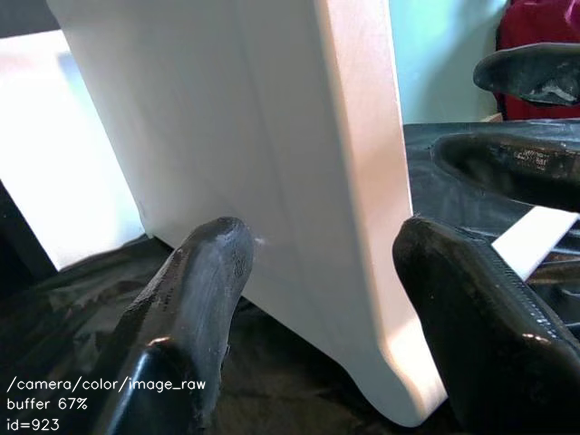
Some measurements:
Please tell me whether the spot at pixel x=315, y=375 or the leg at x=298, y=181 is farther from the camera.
the spot at pixel x=315, y=375
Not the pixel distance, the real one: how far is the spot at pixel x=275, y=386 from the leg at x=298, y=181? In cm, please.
14.7 cm
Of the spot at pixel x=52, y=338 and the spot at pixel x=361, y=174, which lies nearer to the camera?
the spot at pixel x=361, y=174
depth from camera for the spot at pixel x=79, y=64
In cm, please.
44.4 cm
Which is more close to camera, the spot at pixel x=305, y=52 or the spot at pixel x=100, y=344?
the spot at pixel x=305, y=52
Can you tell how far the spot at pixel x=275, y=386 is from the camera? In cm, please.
24.9 cm
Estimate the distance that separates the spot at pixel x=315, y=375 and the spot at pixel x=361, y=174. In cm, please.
15.3 cm
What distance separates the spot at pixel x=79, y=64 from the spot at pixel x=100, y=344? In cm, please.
33.4 cm
